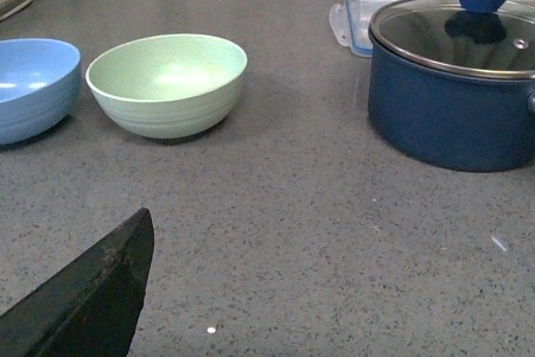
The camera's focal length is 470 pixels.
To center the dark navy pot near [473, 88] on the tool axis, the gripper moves 0.111 meters right and 0.075 meters down.
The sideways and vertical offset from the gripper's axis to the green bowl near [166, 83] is 0.139 meters left and 0.135 meters down.
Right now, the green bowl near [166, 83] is 0.392 meters from the gripper tips.
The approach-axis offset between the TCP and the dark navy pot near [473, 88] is 0.213 meters.
